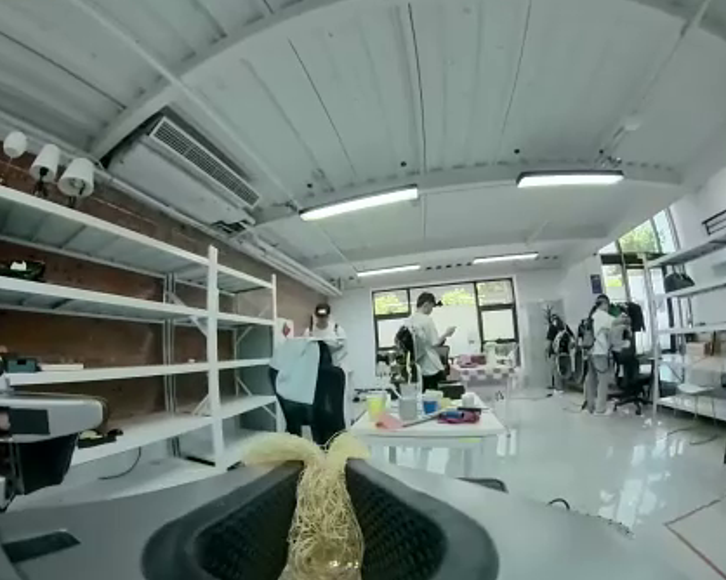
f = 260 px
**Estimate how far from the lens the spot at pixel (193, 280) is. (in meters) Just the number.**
2.38

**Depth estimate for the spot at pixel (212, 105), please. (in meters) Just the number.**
1.62

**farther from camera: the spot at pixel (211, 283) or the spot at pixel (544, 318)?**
spot at pixel (544, 318)

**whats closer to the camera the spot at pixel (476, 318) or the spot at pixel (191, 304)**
spot at pixel (191, 304)

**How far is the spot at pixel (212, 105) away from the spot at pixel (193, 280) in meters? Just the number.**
1.65

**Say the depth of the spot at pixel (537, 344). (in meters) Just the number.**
5.07

